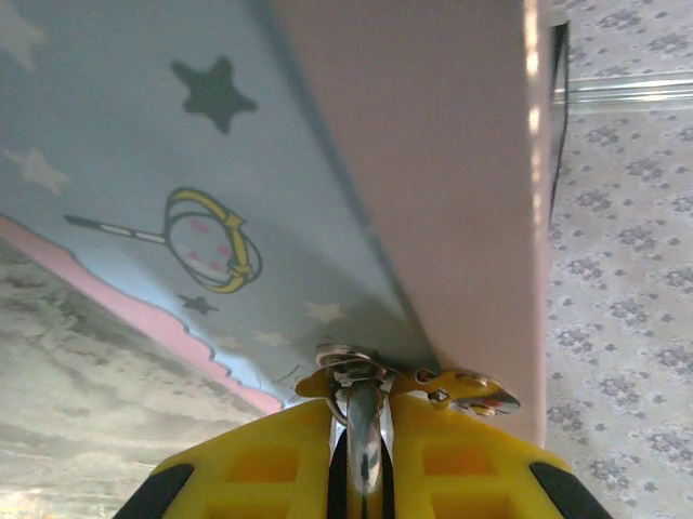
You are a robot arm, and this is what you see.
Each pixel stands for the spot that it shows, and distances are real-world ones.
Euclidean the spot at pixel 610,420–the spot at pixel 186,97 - 72cm.
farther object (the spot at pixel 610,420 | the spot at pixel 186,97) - The spot at pixel 610,420.
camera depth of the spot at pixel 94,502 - 11cm.
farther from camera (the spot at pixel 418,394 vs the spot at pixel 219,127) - The spot at pixel 418,394.
